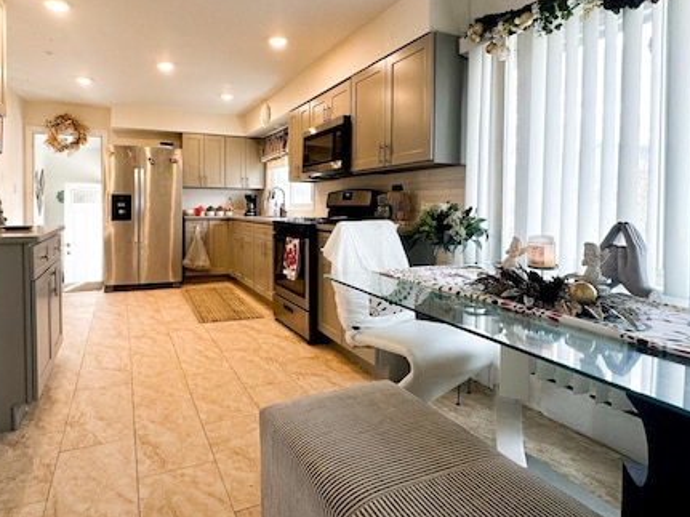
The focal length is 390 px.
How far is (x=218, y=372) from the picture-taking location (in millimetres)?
2561

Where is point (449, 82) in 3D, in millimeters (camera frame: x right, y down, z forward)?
(616, -1099, 2445)

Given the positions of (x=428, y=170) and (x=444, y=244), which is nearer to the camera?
(x=444, y=244)

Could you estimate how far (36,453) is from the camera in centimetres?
163

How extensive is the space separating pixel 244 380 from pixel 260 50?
2.70 meters

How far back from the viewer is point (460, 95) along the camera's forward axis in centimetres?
252

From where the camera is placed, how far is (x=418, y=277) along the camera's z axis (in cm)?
176

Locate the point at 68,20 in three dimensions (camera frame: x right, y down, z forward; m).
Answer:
(-2.04, -1.76, 2.44)

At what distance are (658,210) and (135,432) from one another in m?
2.49

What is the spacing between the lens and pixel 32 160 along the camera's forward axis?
442 centimetres

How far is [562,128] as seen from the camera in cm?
208

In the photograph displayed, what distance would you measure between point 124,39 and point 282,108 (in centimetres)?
185

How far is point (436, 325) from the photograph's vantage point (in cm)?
204

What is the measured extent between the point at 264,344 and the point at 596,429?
203 cm

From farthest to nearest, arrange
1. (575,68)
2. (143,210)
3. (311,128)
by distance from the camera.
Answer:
(143,210) > (311,128) > (575,68)

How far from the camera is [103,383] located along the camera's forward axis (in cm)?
229

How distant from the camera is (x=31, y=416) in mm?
1880

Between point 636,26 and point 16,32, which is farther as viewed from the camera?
point 16,32

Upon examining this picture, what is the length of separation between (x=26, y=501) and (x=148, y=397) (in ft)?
2.64

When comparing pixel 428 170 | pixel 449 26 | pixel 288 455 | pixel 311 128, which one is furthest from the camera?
pixel 311 128

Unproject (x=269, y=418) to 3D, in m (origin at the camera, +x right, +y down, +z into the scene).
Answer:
(-0.22, 0.44, 1.13)

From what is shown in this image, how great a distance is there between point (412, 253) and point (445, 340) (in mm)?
998

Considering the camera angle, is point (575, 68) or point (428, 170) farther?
point (428, 170)
